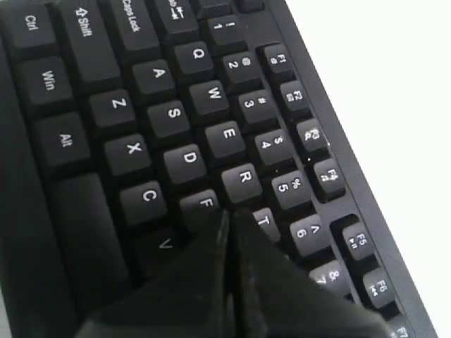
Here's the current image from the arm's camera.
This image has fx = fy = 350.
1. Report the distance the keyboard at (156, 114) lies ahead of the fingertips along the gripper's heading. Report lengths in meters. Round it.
Approx. 0.03 meters.
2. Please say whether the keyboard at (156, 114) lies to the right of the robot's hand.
nope
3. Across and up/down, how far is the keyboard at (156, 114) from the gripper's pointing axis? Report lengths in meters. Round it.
Left: 0.03 meters / up: 0.04 meters.
